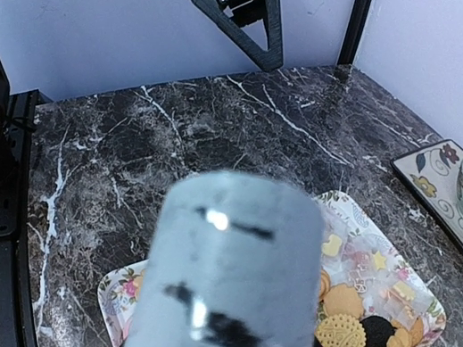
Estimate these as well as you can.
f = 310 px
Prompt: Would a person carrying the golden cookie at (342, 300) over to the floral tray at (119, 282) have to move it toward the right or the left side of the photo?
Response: left

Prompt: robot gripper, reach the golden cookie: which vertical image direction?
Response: down

